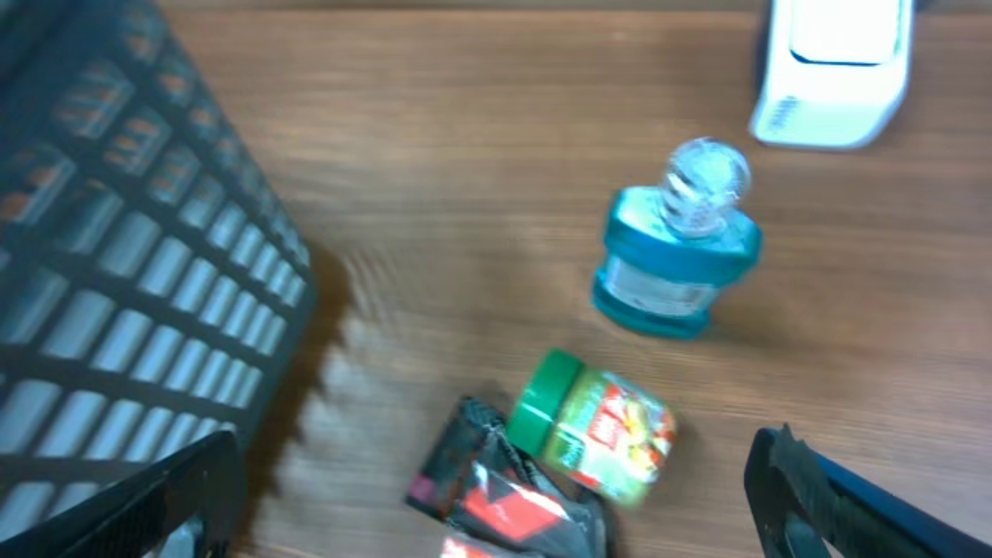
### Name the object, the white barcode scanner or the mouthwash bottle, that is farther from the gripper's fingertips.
The white barcode scanner.

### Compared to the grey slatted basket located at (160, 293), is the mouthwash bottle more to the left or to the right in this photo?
Right.

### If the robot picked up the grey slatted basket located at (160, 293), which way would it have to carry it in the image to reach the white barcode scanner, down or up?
Up.

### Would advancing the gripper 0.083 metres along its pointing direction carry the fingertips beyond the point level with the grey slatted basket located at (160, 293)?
No.

